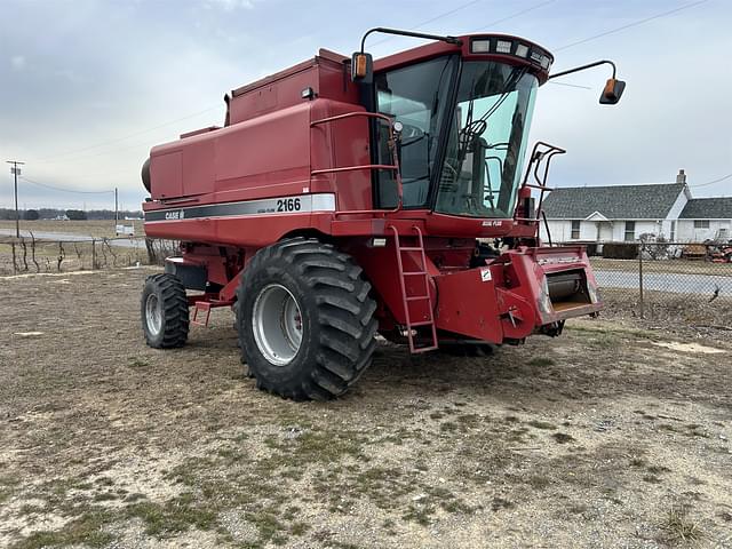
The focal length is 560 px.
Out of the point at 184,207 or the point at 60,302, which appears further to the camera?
the point at 60,302

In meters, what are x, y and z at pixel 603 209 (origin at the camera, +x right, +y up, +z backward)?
(16.88, 4.60, -40.12)

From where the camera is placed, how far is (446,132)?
17.0ft

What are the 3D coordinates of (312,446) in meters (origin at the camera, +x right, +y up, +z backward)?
(-0.38, -1.25, -4.08)

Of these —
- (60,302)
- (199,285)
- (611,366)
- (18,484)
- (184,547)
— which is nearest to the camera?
(184,547)

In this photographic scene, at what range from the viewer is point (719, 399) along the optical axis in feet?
17.4

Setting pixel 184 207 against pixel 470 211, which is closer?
pixel 470 211

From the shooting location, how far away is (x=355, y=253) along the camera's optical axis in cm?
566

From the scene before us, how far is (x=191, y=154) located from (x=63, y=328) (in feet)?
12.6

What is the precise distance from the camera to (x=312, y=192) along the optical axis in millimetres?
5391

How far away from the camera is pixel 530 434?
4.36 m

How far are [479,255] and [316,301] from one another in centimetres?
263

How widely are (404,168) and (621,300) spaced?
8.06m

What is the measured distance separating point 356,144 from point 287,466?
3.20 meters

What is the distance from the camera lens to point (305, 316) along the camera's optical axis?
4.85m

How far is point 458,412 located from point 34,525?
3.17m

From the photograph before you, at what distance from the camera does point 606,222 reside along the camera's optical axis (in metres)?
39.5

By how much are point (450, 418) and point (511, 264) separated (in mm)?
1408

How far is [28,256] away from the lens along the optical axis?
1107 inches

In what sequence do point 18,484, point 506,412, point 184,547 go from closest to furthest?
point 184,547
point 18,484
point 506,412

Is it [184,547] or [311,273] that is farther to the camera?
[311,273]

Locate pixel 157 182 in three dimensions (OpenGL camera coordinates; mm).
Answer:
(-3009, 1327, -8133)

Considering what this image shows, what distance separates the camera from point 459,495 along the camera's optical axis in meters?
3.38
